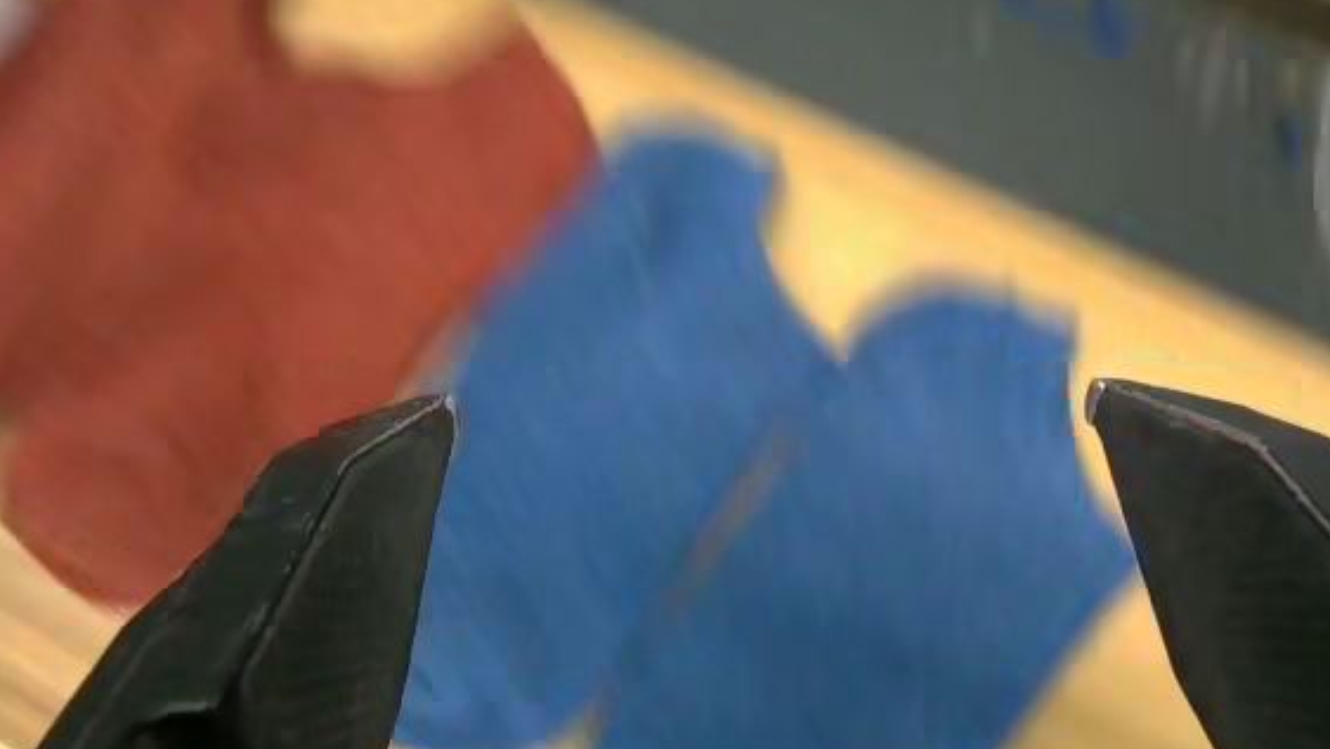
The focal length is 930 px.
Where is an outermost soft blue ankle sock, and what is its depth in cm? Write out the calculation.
Location: (816, 712)
Edge pixels: (735, 542), (1009, 730)
Size in the image = sqrt((1009 - 735)^2 + (730 - 542)^2) = 332 px
True size: about 7.8 cm
Distance from the camera = focal length * true size / size in the image = 930 * 7.8 / 332 = 21.8 cm
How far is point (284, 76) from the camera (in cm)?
25.3
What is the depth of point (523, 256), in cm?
24.6
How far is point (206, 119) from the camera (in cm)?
24.9
